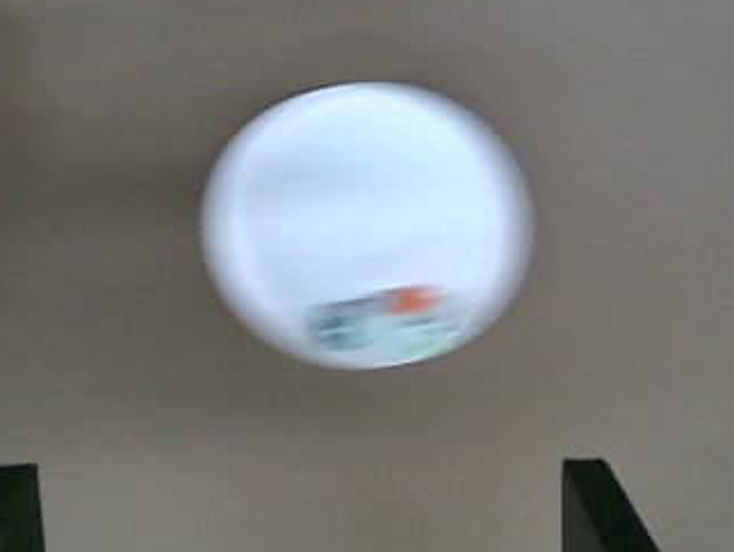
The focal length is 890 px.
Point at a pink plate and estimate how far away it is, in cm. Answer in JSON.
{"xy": [356, 199], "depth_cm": 54.0}
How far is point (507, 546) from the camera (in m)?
0.611
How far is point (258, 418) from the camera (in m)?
0.606
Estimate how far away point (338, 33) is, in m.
0.519
